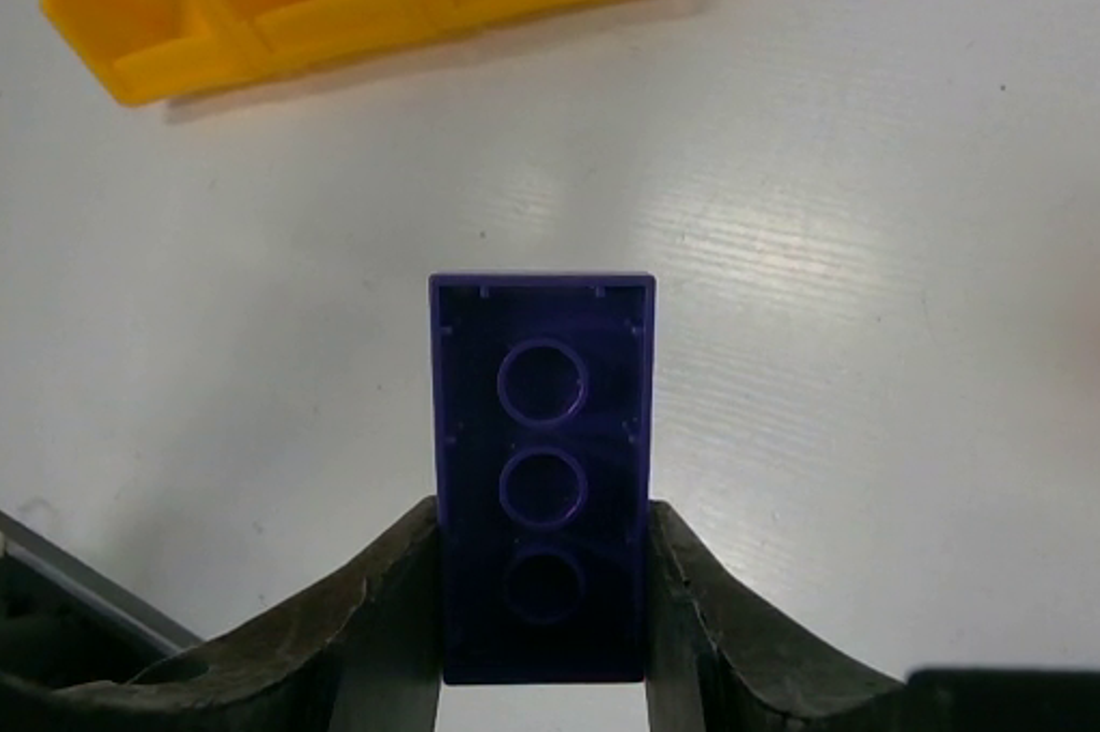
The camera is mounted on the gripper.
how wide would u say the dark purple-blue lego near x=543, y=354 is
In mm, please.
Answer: roughly 31 millimeters
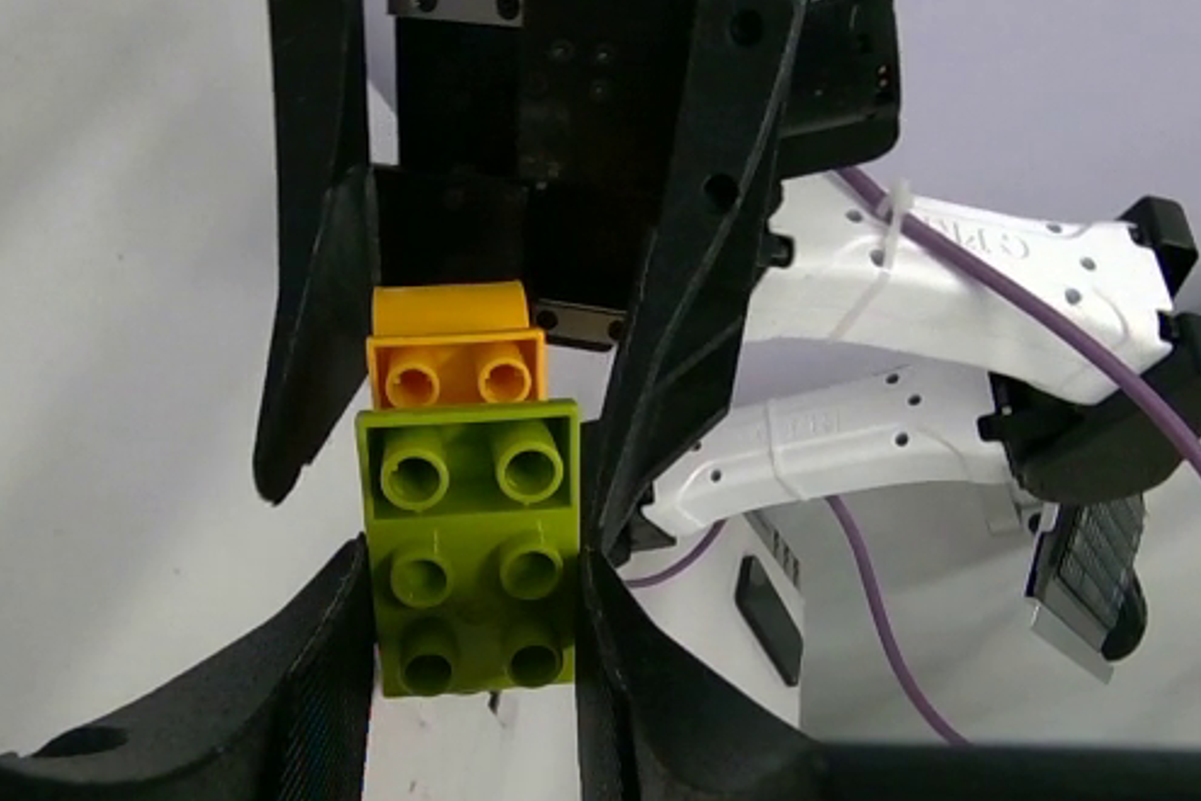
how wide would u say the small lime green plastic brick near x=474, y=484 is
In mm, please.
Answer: roughly 30 millimeters
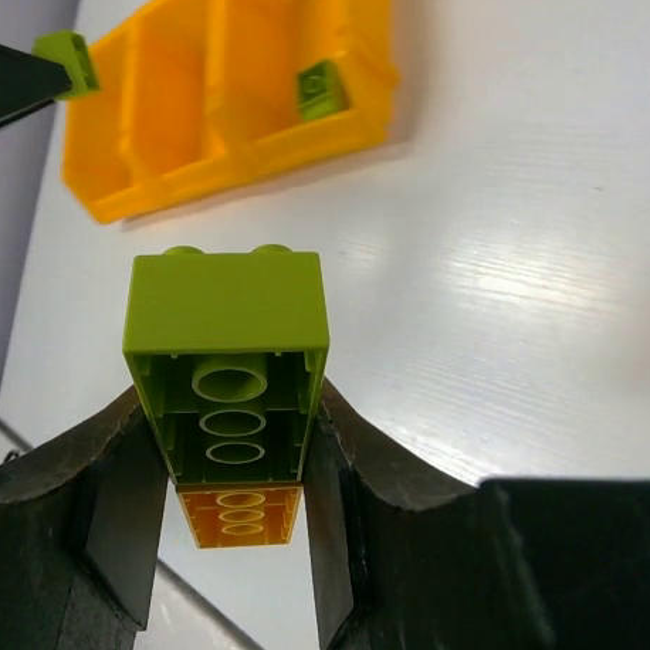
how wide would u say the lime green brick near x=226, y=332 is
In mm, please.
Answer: roughly 33 millimeters
